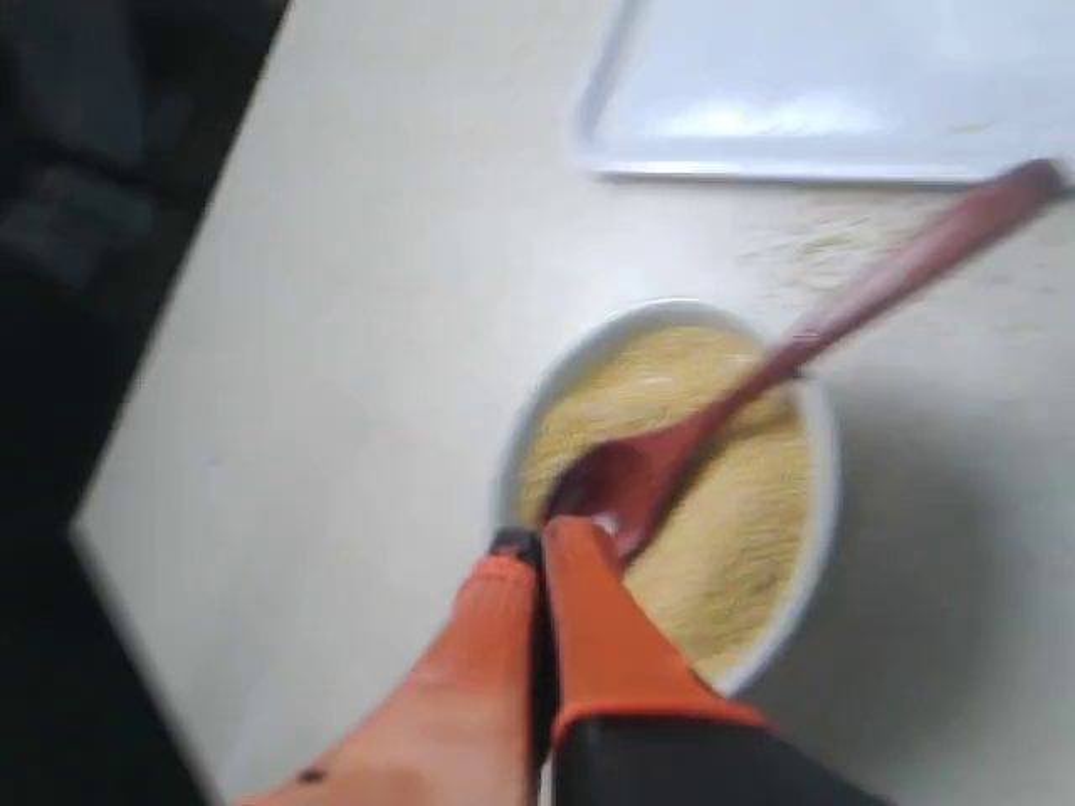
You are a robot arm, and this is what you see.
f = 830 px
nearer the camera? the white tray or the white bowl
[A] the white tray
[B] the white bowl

B

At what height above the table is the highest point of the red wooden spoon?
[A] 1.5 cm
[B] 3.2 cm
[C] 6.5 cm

C

